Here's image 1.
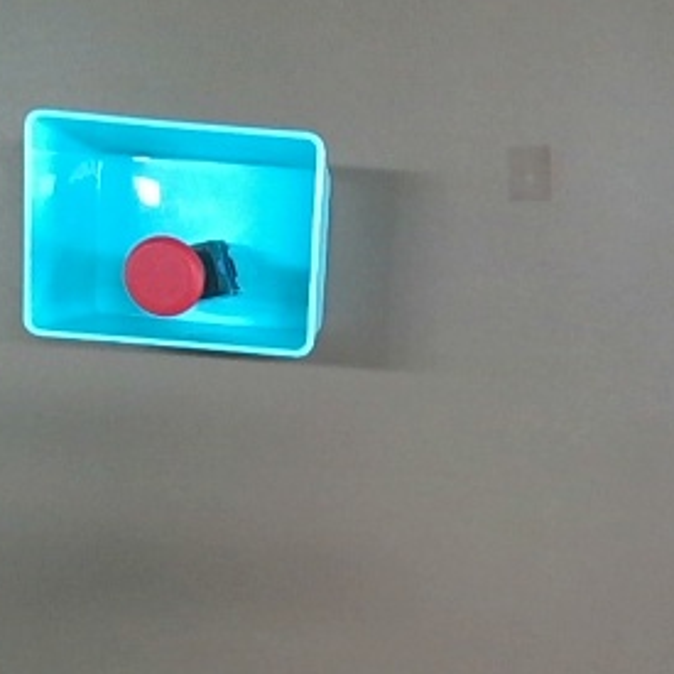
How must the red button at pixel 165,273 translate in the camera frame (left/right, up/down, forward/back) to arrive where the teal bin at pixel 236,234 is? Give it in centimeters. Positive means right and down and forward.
[+1.5, -3.6, +7.5]
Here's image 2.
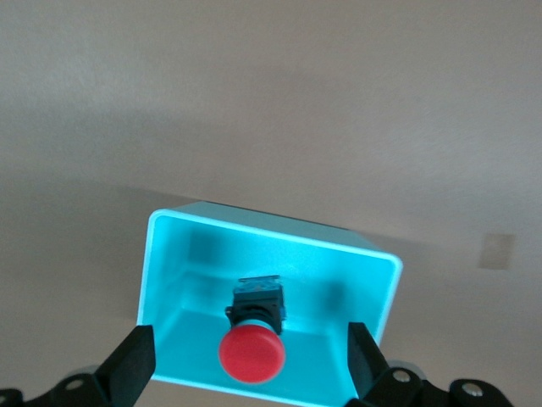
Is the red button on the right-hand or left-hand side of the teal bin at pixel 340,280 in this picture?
left
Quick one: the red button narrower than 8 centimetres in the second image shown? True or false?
True
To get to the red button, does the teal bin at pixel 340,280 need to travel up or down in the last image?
down
